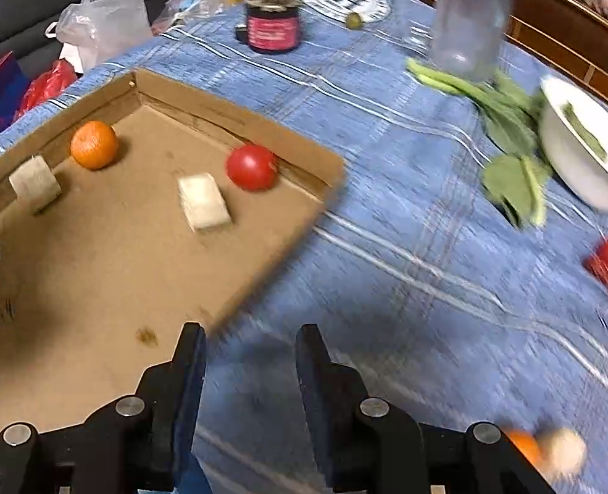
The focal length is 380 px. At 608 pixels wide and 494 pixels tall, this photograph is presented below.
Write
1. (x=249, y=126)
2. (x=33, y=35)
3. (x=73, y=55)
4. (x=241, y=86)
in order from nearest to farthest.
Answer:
(x=249, y=126)
(x=241, y=86)
(x=73, y=55)
(x=33, y=35)

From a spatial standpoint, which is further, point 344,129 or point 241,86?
point 241,86

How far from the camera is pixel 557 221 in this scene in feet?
0.85

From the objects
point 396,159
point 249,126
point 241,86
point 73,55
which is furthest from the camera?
point 73,55

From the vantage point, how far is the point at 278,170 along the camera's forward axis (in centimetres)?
25.2

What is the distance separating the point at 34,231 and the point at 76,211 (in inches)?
1.35

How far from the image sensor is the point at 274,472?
0.510 ft

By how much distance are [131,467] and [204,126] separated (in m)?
0.25

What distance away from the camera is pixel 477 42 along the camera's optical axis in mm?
308

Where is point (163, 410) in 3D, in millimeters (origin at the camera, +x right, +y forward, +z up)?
(-30, 75, -37)

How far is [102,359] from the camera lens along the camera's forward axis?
173 mm

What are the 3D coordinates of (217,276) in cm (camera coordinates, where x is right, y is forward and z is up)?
(-4.8, 20.9, -1.7)

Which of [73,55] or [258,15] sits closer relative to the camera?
[258,15]

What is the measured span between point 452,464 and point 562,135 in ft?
0.96

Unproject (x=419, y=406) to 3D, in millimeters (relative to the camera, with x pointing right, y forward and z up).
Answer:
(62, 179, -82)

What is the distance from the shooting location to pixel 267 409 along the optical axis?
0.567ft

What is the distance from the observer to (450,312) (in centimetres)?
21.0

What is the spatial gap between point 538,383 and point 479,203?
13.0cm

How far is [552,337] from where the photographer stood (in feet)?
0.66

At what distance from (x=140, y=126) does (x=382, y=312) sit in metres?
0.23

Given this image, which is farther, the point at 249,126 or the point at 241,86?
the point at 241,86

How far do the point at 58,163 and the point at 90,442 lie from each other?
0.27 metres

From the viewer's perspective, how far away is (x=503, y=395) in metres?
0.18
